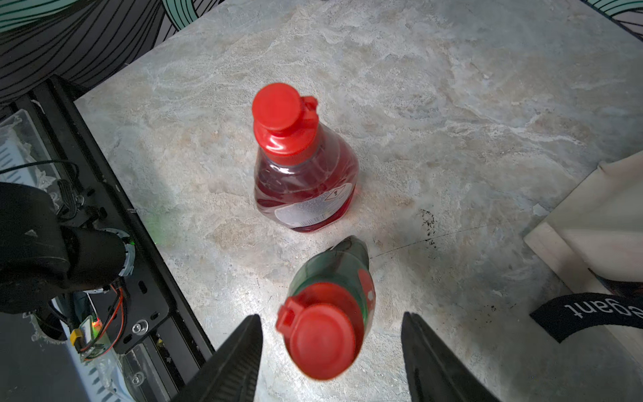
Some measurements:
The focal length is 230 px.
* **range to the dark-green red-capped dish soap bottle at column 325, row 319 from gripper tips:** 25 millimetres
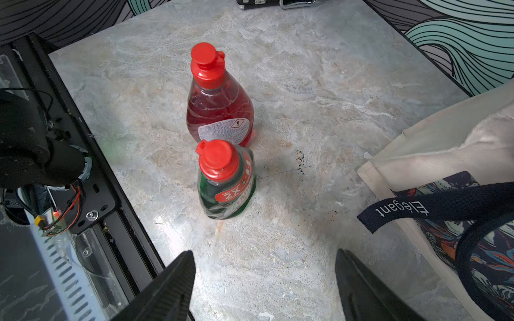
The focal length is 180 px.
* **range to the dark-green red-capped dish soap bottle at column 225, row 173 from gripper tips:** 61 millimetres
